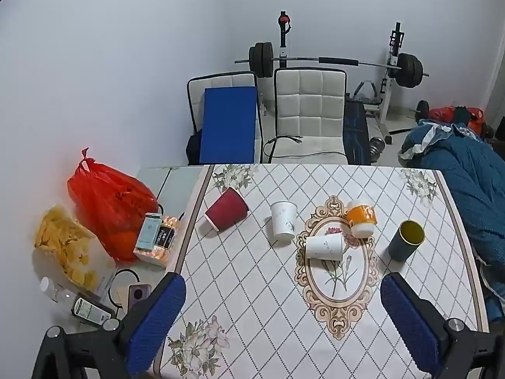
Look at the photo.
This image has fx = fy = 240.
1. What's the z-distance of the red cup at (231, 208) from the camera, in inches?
The depth is 25.2 in.
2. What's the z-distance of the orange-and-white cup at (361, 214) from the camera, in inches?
The depth is 23.9 in.
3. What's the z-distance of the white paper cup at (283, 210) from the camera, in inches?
The depth is 24.6 in.
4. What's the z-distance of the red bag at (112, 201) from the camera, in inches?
The depth is 21.4 in.
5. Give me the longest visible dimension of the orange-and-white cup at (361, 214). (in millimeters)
106 mm or so.
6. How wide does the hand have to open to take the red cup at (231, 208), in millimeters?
It's about 112 mm across.
